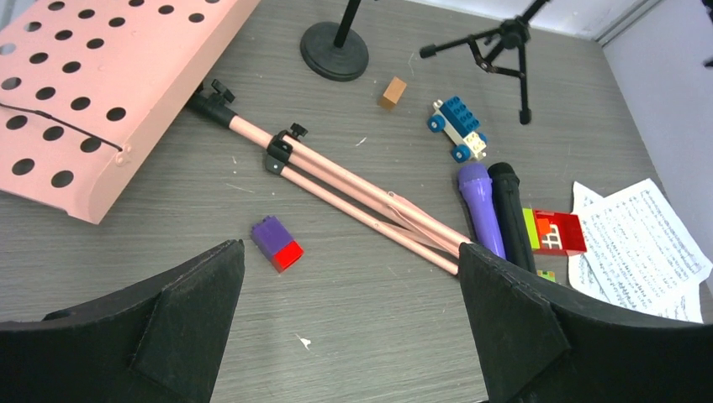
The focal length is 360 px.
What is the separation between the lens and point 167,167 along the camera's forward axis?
443 millimetres

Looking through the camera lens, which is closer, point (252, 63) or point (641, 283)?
point (252, 63)

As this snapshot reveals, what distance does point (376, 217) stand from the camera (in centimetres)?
50.3

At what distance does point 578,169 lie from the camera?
2.262ft

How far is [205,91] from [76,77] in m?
0.143

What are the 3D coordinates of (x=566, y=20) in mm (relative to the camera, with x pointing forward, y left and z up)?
(844, -494, 431)

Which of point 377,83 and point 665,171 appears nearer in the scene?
point 377,83

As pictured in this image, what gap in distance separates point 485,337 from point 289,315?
0.344m

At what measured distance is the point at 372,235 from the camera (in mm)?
498

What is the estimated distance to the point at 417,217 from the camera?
18.59 inches

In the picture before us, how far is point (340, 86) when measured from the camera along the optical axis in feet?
1.884

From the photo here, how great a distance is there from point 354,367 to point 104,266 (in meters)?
0.298

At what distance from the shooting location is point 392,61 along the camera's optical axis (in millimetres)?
632

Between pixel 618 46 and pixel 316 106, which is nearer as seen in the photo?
pixel 316 106

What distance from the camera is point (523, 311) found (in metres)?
0.092

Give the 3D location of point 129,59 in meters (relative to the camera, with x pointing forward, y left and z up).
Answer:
(0.421, 0.266, 0.169)

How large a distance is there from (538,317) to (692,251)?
87.4 centimetres
